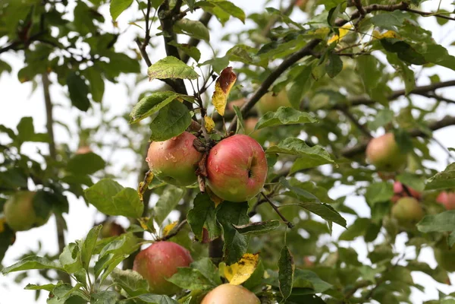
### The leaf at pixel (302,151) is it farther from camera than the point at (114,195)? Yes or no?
no

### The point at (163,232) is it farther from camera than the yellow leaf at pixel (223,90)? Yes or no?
yes

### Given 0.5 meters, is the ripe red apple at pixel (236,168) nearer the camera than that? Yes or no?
no

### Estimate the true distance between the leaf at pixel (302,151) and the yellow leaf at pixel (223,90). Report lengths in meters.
0.124 meters

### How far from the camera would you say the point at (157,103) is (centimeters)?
85.5 centimeters

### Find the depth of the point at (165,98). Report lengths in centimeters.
85.9 centimeters

